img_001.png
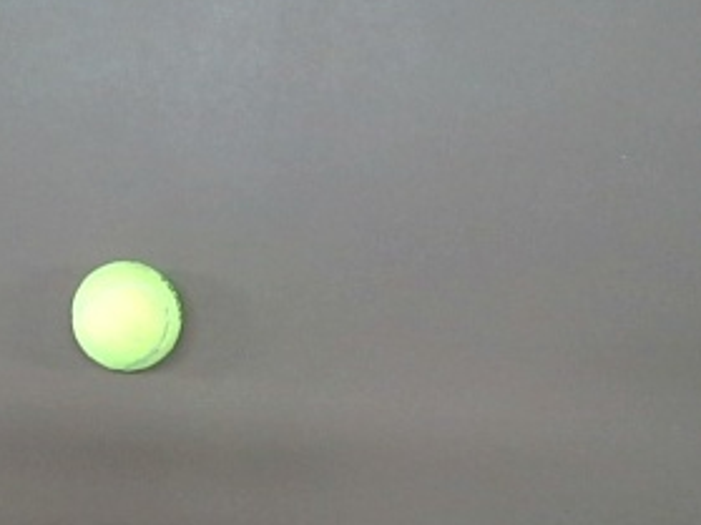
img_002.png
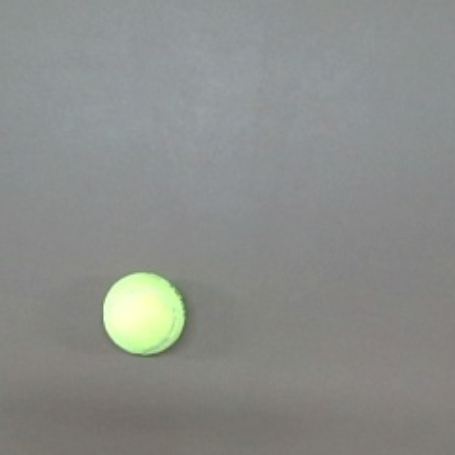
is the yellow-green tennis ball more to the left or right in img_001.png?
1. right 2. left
2. left
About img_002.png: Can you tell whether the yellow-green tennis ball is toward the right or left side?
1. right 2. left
2. left
